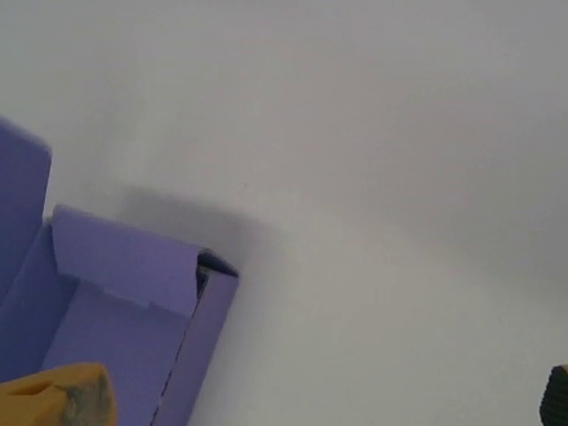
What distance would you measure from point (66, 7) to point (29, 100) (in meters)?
0.088

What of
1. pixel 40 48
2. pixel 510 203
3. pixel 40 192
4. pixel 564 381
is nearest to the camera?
pixel 564 381

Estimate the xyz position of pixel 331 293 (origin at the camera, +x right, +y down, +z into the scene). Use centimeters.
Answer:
(2.5, 4.3, 26.7)

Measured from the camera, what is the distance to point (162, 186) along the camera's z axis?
1.072 ft

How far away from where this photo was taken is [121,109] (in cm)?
36.1

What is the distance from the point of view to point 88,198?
34.2 cm

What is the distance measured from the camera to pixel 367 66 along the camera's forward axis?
1.019 ft

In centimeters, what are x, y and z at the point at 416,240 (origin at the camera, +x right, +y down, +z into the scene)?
(7.0, 1.5, 26.2)

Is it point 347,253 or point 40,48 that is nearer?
point 347,253

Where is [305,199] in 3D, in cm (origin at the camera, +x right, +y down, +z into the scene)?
(1.3, -0.8, 29.1)

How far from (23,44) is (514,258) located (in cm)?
40.2

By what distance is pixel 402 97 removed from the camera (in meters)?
0.295

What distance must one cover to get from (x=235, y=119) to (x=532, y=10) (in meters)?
0.194

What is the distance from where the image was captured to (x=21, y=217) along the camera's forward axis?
0.274m

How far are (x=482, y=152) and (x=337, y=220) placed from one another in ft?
0.287

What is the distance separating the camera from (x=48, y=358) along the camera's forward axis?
30.6 centimetres

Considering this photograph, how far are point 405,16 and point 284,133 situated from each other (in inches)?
4.31

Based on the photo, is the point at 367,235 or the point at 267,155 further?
the point at 267,155

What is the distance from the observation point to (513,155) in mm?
261

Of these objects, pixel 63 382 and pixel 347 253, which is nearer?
pixel 63 382

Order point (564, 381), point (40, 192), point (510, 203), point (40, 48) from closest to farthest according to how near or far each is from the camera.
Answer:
point (564, 381) < point (510, 203) < point (40, 192) < point (40, 48)

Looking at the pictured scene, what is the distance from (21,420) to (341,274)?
0.678 feet

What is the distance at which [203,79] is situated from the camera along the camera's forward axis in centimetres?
34.8
